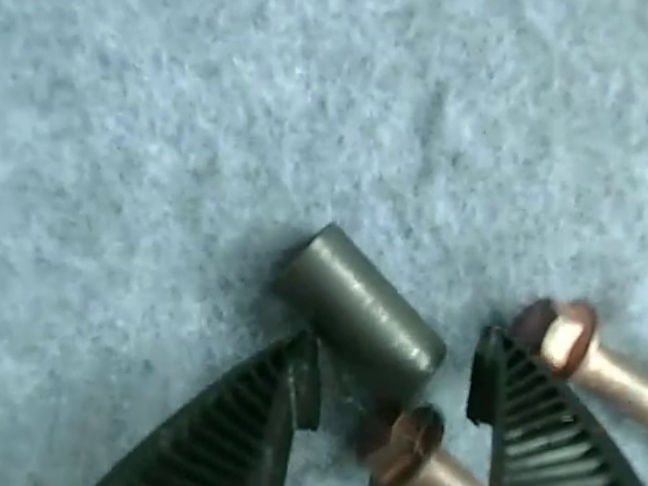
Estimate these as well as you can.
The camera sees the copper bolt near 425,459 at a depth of 4.7in.
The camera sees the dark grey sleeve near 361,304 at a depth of 4.6in.
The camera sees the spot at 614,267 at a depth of 5.2in.
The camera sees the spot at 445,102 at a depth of 5.1in.
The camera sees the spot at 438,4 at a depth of 5.0in.
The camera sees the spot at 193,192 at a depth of 5.1in.
